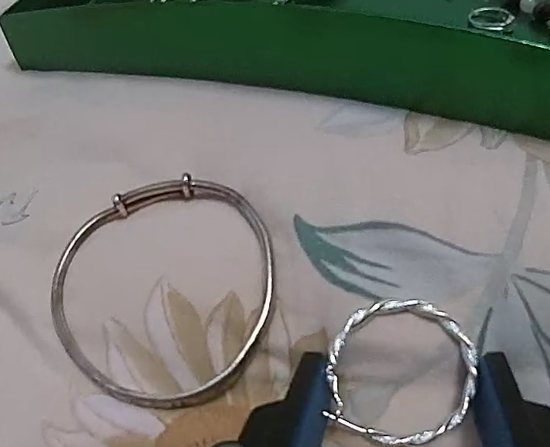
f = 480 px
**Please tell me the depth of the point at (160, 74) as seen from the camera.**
187 millimeters

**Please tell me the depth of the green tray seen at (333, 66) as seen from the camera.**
151 millimeters

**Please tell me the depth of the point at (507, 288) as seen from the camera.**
108 millimeters

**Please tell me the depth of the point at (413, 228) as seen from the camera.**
124 millimeters

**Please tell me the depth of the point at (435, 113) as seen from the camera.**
146 millimeters

